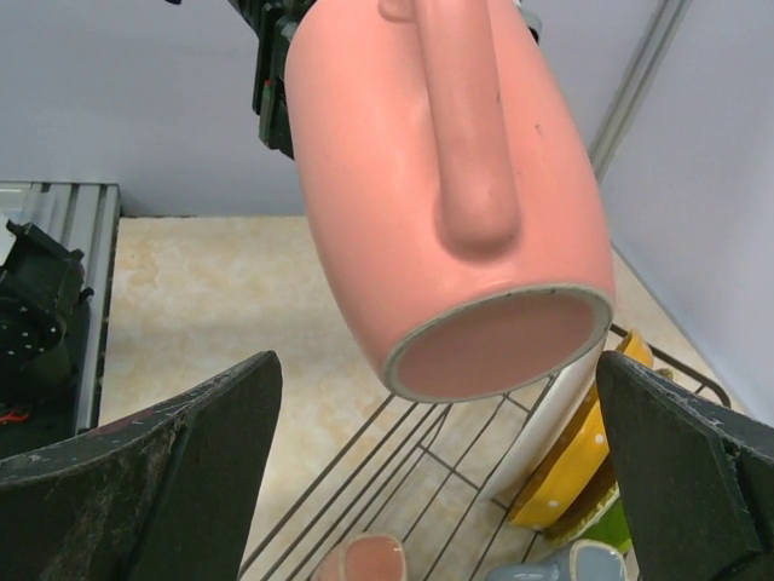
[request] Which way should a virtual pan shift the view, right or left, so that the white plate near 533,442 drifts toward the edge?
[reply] Left
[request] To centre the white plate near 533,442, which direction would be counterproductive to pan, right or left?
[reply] Left
